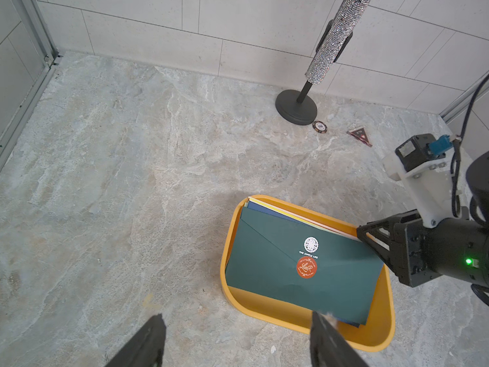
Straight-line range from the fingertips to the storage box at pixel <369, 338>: 0.293 m.
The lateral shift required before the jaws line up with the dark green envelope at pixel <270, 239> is 0.043 m right.
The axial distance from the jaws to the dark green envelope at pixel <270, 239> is 0.182 m.
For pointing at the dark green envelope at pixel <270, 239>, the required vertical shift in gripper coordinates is down.
